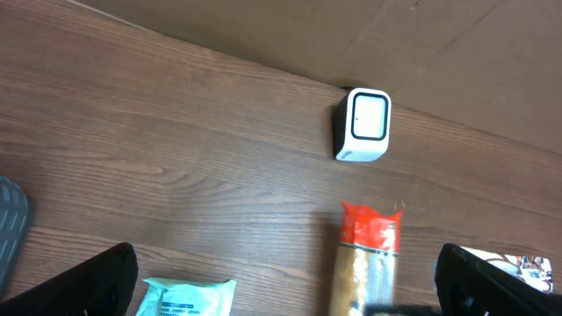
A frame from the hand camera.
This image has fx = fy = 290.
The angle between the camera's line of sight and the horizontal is 67 deg.
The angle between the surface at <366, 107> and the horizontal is 19 deg.
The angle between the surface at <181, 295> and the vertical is 87 deg.
